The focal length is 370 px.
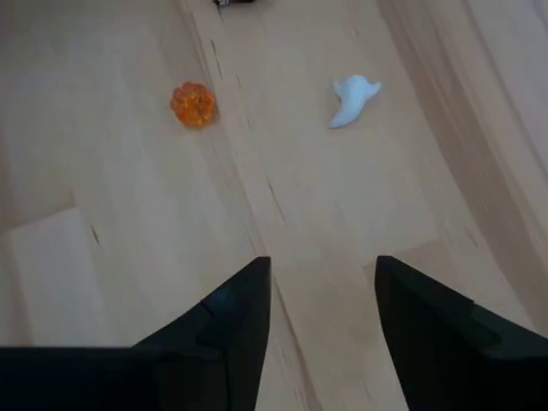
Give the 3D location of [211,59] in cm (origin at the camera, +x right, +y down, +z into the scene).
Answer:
(-3.7, -8.8, 22.5)

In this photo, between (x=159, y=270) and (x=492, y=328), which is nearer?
(x=492, y=328)

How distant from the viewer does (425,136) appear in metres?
0.21

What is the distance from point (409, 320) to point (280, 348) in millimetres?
130

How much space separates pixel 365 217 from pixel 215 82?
4.67 inches

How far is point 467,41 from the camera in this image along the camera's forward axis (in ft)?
0.73

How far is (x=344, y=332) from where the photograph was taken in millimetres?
197

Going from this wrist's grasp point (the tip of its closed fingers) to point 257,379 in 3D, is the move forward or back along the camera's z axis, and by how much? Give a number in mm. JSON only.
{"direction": "back", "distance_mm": 24}

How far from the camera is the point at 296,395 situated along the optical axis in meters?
0.19

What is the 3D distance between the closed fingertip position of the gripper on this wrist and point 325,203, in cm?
10.3

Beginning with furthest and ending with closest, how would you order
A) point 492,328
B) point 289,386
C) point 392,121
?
point 392,121 > point 289,386 > point 492,328

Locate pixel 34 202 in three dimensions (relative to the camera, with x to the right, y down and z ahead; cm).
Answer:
(-13.6, -0.2, 21.5)

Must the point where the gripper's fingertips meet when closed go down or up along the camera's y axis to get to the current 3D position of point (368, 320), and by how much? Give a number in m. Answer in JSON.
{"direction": "down", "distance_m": 0.043}

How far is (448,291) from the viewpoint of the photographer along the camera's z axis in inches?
3.13

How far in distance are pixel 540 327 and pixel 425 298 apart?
170 mm

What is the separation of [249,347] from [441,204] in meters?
0.17

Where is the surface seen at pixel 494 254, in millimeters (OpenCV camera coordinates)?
(123, 27, 201)

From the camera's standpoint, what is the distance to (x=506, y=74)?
0.22 metres

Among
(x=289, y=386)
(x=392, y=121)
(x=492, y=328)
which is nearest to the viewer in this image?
(x=492, y=328)

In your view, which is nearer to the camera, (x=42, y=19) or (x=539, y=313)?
(x=539, y=313)

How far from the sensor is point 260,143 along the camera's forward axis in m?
0.22

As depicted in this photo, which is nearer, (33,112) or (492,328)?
(492,328)

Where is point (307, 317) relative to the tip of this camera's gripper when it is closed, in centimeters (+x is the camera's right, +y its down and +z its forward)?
(0.4, 4.1, 9.1)

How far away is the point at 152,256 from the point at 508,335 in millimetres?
182

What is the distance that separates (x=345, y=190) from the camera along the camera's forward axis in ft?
0.69

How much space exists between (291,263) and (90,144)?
135 mm

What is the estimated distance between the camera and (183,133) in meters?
0.22
